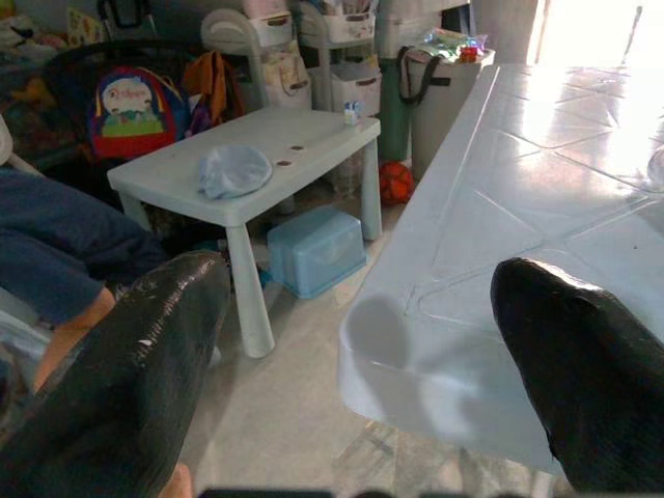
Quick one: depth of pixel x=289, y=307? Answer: Somewhere near 1176 mm.
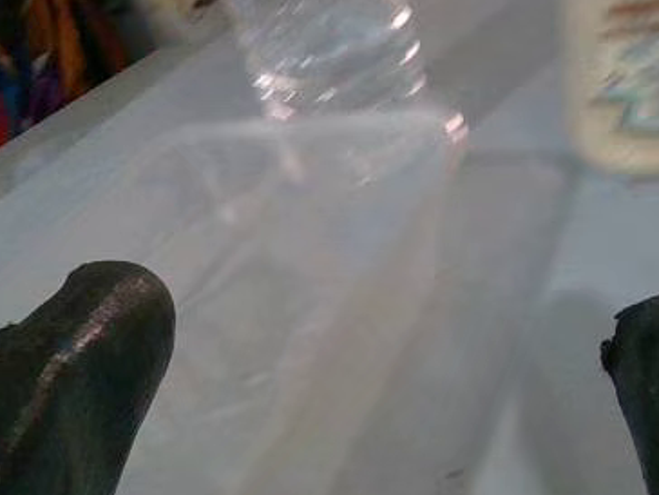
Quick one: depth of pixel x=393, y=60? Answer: Somewhere near 254 mm.
